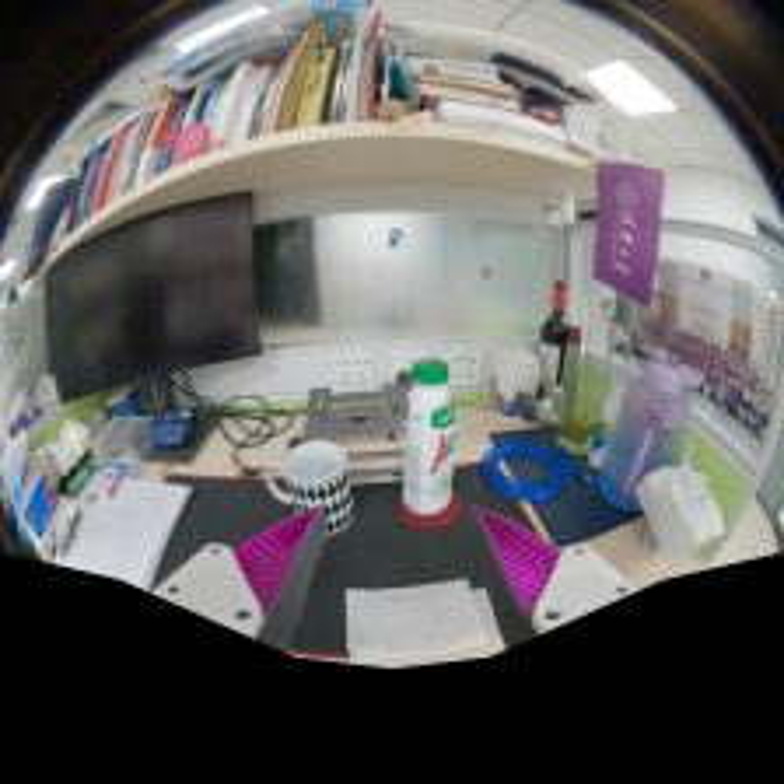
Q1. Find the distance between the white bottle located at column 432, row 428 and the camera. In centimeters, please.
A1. I'd say 33.5 cm.

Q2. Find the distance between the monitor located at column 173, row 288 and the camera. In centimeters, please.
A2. I'd say 43.0 cm.

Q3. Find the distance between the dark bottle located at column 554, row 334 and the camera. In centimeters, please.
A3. I'd say 57.2 cm.

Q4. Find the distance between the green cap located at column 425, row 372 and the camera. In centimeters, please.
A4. I'd say 32.1 cm.

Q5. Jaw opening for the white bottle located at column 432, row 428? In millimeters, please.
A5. Probably around 57 mm.

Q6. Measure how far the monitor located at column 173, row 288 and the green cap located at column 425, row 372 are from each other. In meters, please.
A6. About 0.485 m, straight-line.

